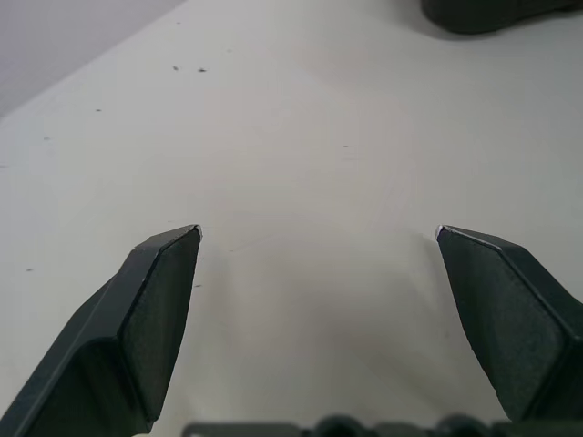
Q: Estimate how far from the lens pixel (186, 300) is. Use a full sentence.
A: From where the picture was taken, pixel (186, 300) is about 8.5 centimeters away.
Q: Depth estimate for pixel (98, 303), please. Use a full sentence.
A: Looking through the camera, pixel (98, 303) is about 6.4 centimeters away.
Q: Camera-to-pixel (510, 397) range? Use a full sentence.
A: In this image, the depth of pixel (510, 397) is roughly 7.0 centimeters.
